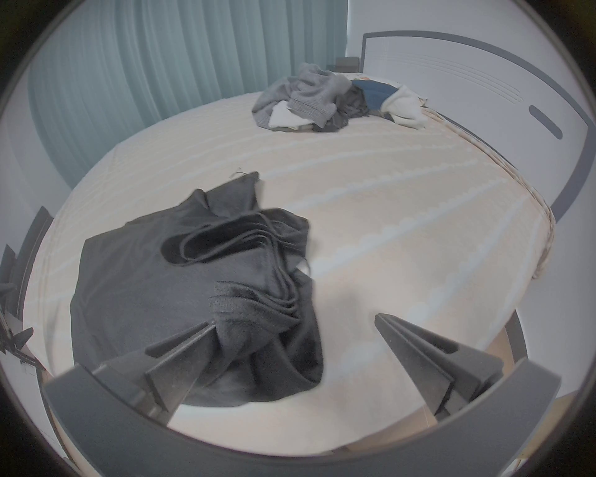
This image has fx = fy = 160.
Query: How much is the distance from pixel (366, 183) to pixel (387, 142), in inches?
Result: 7 inches
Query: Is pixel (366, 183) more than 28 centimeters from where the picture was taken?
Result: No
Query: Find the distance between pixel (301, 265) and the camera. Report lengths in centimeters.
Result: 14 centimeters
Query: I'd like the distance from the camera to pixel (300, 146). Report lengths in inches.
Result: 10 inches
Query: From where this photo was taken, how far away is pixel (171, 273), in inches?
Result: 5 inches
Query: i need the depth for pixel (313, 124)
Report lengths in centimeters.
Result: 29 centimeters
